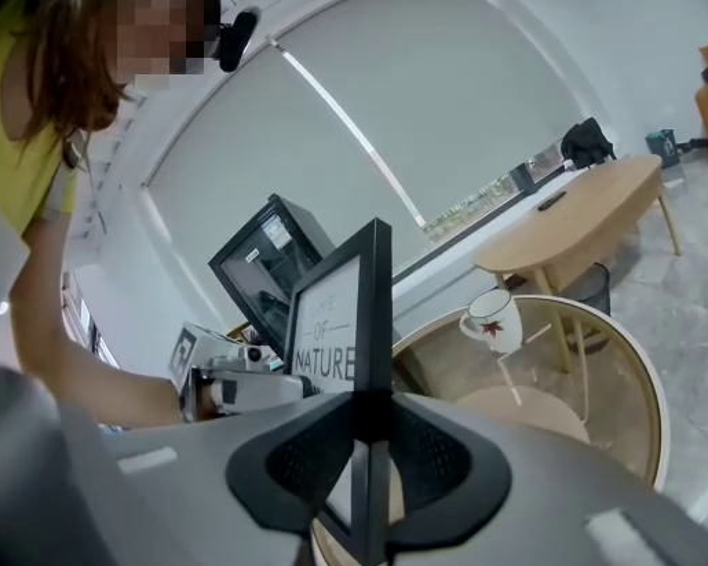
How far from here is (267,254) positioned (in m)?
0.701

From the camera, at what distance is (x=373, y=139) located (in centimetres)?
117.4

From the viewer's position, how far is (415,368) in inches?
23.52

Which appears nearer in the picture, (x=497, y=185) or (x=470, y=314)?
(x=470, y=314)

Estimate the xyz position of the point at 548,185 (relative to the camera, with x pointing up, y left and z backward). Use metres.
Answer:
(0.713, -1.346, -1.032)

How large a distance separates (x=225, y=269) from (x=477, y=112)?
1.683 meters

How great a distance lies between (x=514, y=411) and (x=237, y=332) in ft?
3.724

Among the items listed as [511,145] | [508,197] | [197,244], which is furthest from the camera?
[197,244]

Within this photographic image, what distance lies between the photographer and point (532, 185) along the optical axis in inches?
42.85

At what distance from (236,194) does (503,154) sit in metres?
1.884

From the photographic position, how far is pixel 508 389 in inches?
17.41

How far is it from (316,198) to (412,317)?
98.2 cm

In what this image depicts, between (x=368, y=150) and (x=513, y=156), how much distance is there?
0.965m

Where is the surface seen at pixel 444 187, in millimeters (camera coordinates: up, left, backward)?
(605, -556, -1177)

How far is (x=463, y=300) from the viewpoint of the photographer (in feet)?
3.761

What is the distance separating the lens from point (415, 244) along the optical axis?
129.6 cm

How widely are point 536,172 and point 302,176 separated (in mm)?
1719

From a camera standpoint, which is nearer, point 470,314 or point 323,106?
point 470,314

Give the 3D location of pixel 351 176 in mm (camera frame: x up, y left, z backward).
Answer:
(676, 21, -1256)

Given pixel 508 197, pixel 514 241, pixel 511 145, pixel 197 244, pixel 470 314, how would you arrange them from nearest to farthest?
pixel 470 314 < pixel 514 241 < pixel 511 145 < pixel 508 197 < pixel 197 244

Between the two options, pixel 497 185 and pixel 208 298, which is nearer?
pixel 497 185

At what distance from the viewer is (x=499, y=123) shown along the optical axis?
996mm

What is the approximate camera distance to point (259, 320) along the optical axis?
0.751m
